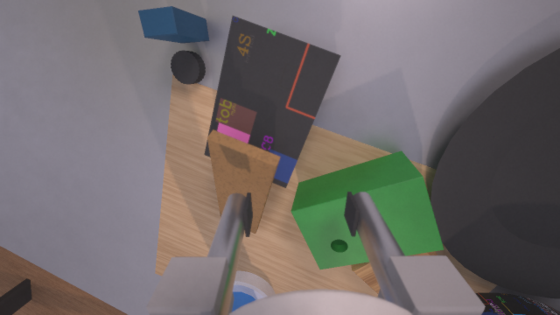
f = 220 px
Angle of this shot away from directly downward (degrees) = 25
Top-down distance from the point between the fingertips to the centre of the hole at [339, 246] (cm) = 8
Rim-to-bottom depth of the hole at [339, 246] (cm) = 1
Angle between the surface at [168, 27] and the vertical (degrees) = 90
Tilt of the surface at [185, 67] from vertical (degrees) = 90
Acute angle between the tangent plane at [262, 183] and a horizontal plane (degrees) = 31
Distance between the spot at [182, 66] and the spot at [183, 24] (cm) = 5
